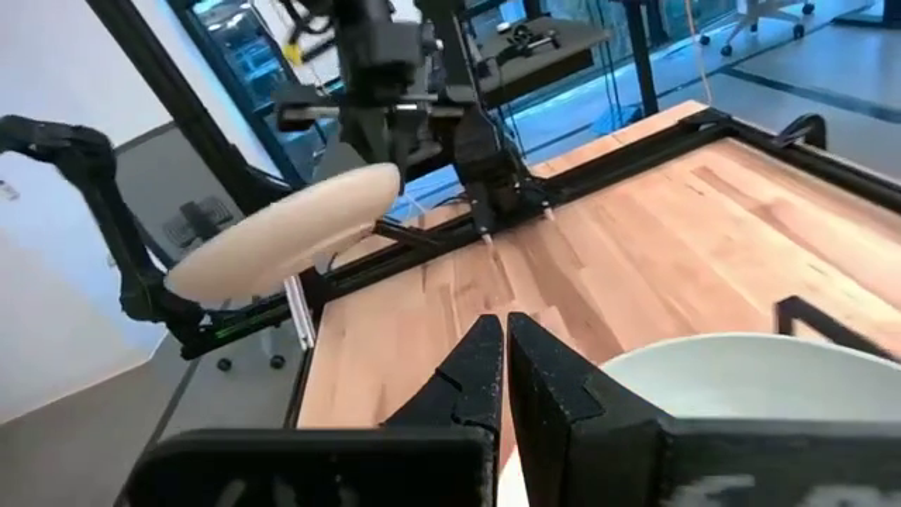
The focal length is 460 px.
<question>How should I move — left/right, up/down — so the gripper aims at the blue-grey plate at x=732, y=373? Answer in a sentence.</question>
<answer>Aligning the claw with the blue-grey plate at x=732, y=373 in the gripper frame takes 12.1 cm right and 7.6 cm down.</answer>
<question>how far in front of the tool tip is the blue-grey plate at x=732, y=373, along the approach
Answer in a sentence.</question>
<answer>Measured along the approach axis, the fingertips are short of the blue-grey plate at x=732, y=373 by 9.0 cm.</answer>
